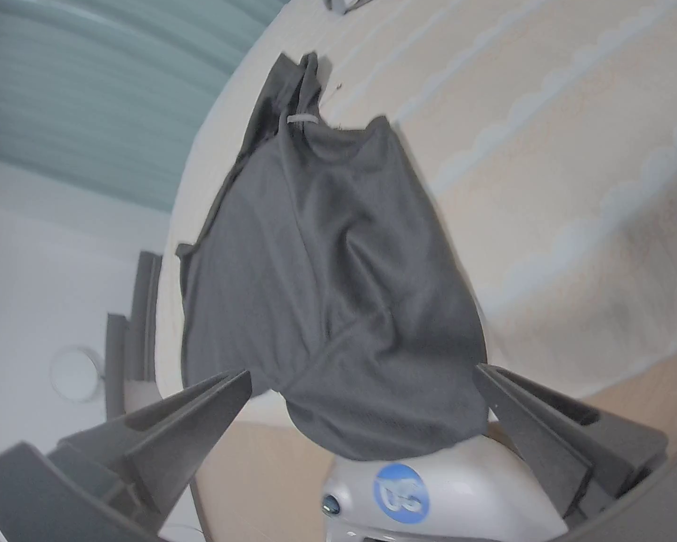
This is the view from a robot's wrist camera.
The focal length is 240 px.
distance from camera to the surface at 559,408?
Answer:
Roughly 4.6cm from the viewpoint.
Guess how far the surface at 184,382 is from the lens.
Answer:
The depth is 44.7cm.
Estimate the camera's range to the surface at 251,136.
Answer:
Depth: 33.4cm.
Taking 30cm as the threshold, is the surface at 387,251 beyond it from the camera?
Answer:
No
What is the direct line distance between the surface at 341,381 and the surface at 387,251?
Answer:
Somewhere around 8.9cm.
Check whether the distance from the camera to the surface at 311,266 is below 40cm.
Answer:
Yes
